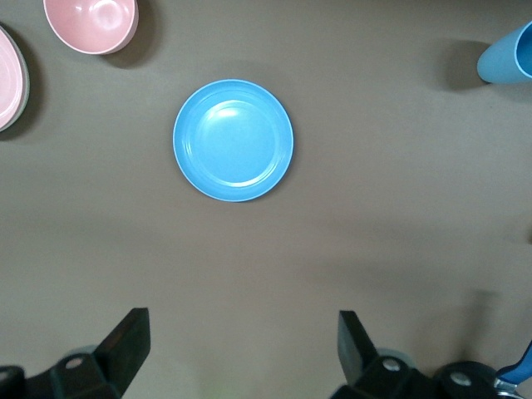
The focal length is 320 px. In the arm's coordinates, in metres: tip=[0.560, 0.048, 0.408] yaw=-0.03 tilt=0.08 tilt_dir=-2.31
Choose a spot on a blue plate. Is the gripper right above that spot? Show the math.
Blue plate: at (233, 136)
Spot straight below the gripper: (271, 194)
Offset right in the image ≈ -0.062 m
Offset up in the image ≈ 0.100 m
Image right, in the arm's axes = (cos(yaw), sin(yaw)) = (cos(-0.03), sin(-0.03)) = (1.000, -0.030)
Image up, in the arm's axes = (-sin(yaw), cos(yaw)) = (0.030, 1.000)
Move = offset right × image right + offset up × image up = -0.062 × (1.000, -0.030) + 0.100 × (0.030, 1.000) = (-0.059, 0.102) m
Target = tip + move = (0.560, 0.048) + (-0.059, 0.102) = (0.501, 0.150) m
Length of the move = √((-0.059)² + 0.102²) = 0.118 m
Lined up (within 0.02 m)? 0.118 ≥ 0.02, so no
